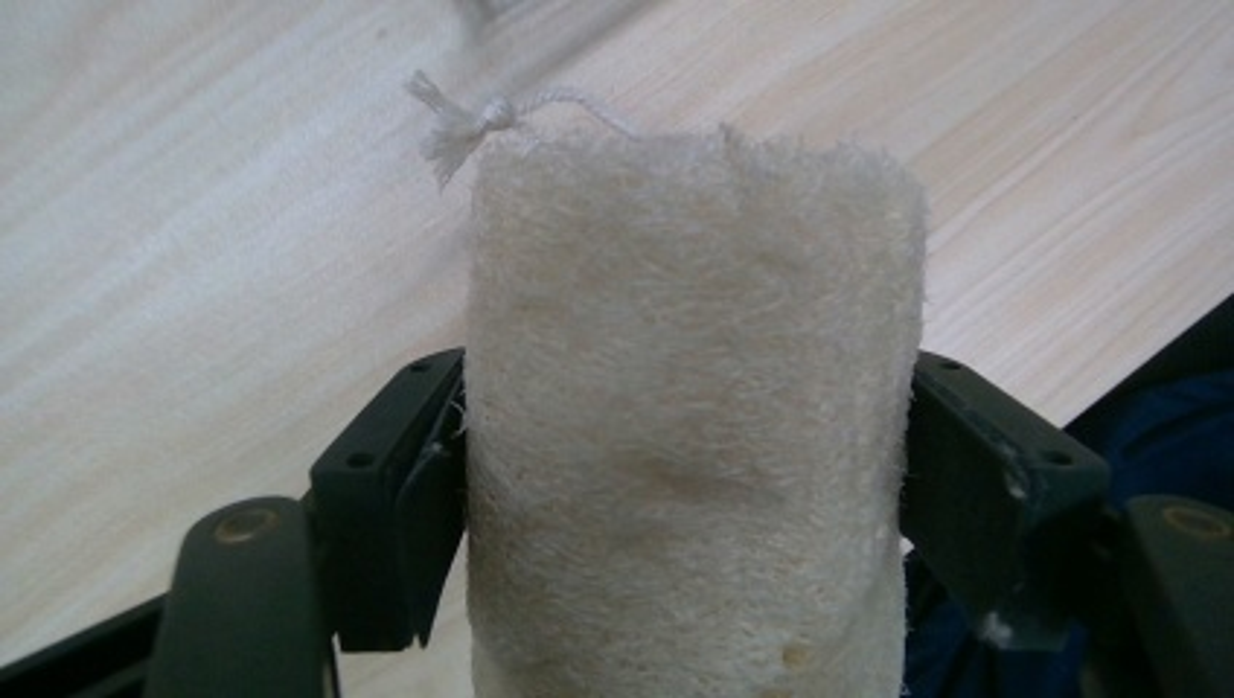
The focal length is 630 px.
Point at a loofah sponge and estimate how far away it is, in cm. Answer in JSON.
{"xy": [694, 437], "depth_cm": 7.1}
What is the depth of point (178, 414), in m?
0.152
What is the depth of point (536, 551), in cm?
7.6
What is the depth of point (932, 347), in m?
0.197
